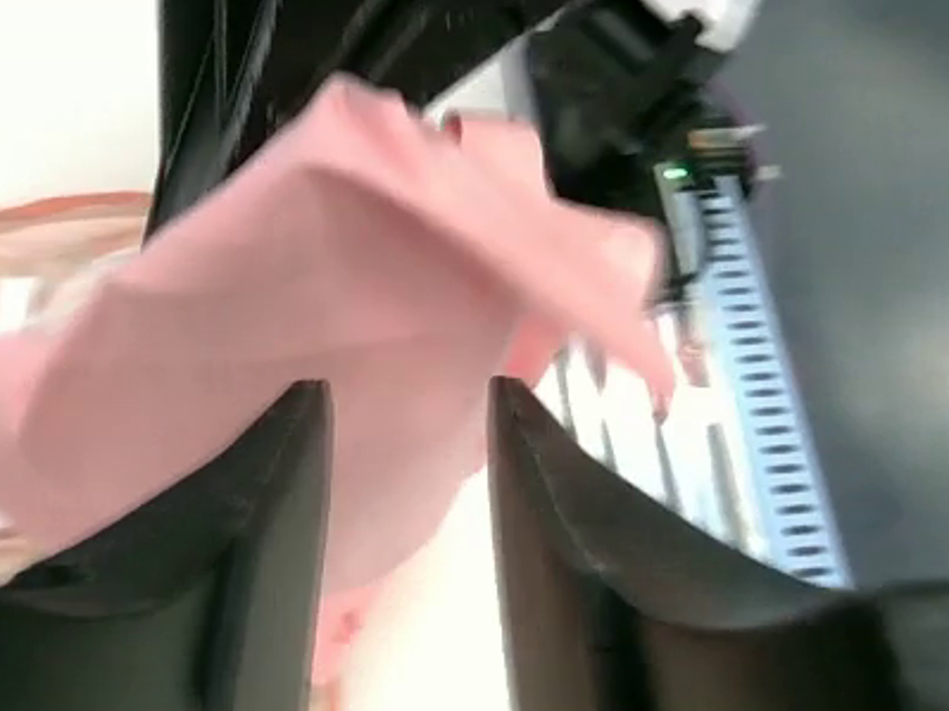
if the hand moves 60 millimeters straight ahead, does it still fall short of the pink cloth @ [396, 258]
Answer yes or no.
No.
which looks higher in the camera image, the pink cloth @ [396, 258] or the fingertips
The pink cloth @ [396, 258].
